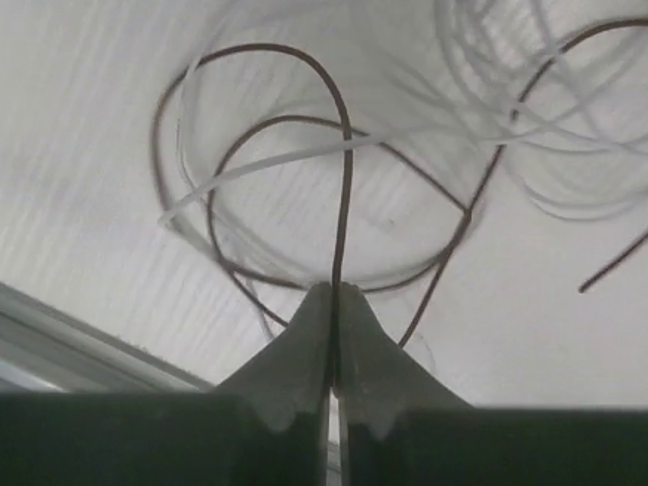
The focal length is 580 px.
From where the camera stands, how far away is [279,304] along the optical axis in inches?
8.47

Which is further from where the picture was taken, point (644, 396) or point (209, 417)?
point (644, 396)

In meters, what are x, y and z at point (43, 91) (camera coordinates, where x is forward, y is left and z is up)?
(0.179, 0.087, 0.047)

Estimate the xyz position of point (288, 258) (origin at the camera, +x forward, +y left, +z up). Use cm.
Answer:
(20.5, 1.2, -0.5)

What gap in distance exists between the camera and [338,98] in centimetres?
17.3

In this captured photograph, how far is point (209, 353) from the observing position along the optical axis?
23.1 centimetres

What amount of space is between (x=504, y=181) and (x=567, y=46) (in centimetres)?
4.4

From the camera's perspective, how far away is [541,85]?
166 mm

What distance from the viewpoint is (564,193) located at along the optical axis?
183 mm

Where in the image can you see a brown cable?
[346,190]

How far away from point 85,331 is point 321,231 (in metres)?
0.11

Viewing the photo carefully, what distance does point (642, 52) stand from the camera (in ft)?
0.52

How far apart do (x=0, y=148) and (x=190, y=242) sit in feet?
0.22

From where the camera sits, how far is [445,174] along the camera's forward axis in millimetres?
183

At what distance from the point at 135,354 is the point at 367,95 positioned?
0.14m

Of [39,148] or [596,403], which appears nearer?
[39,148]

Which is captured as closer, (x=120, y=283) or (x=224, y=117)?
(x=224, y=117)

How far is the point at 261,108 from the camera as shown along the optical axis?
177 mm
